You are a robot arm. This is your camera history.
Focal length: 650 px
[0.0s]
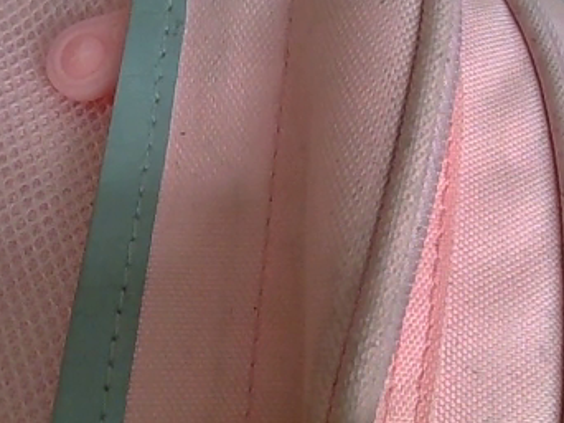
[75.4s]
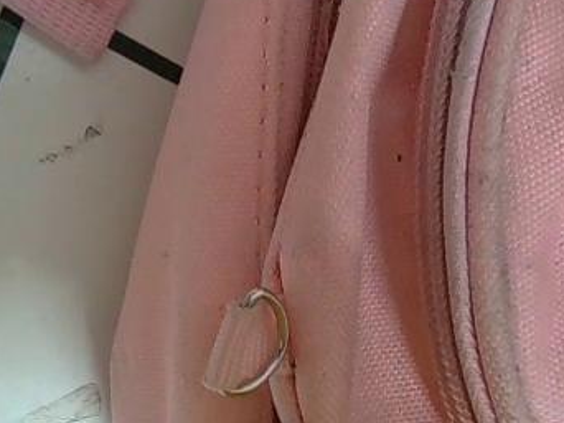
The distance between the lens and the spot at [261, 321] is 9 centimeters.
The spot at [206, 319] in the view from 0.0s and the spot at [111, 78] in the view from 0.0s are 5 centimeters apart.
